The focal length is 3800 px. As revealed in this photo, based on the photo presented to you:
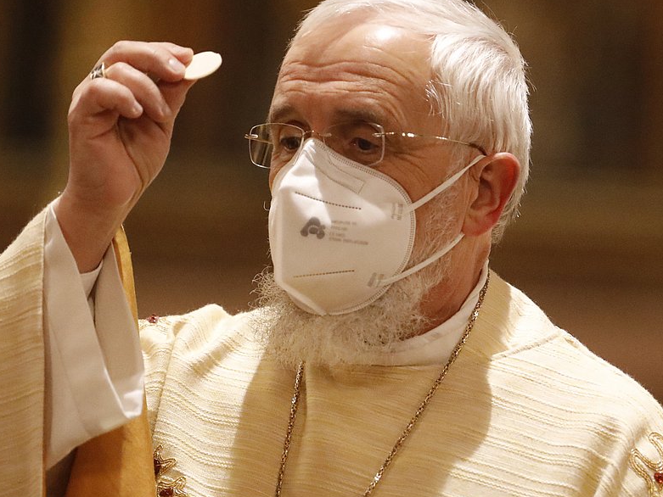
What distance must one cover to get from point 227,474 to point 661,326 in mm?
12541

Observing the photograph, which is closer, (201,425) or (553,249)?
(201,425)

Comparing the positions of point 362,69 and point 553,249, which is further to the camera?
point 553,249

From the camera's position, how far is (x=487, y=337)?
6.07 metres

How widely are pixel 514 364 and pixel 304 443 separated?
1.16ft

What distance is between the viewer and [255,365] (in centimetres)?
624

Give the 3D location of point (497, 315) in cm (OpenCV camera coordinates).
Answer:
(27, 11, 616)

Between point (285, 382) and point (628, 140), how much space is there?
13.2m

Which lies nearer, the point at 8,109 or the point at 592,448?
the point at 592,448

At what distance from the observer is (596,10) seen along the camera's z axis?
19.4m

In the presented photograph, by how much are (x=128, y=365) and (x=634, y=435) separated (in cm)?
76

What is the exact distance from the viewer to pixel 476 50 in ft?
19.7

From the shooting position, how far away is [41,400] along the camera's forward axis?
5493 mm

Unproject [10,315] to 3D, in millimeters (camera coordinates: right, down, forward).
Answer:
(-470, 99, 5559)

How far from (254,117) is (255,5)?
0.57 m

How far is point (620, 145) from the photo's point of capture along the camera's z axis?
19.2 metres

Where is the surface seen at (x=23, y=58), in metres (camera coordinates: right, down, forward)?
(-1.54, -0.95, 19.04)

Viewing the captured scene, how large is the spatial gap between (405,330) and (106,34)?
1239 cm

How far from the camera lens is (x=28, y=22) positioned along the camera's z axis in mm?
19030

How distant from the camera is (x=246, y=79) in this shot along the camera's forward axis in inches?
757

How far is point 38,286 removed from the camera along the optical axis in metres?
5.54
